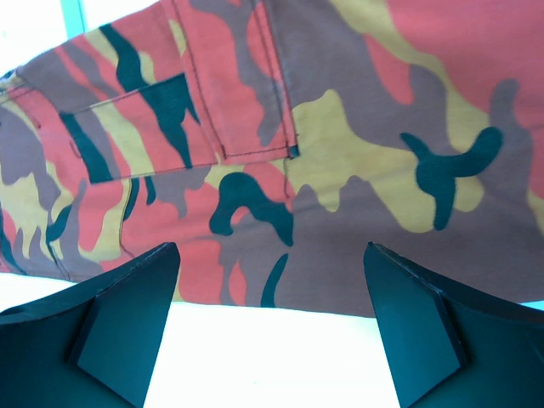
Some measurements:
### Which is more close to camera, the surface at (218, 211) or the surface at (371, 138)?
surface at (371, 138)

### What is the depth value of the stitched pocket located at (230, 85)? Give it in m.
0.217

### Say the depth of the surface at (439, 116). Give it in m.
0.194

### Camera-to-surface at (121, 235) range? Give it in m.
0.296

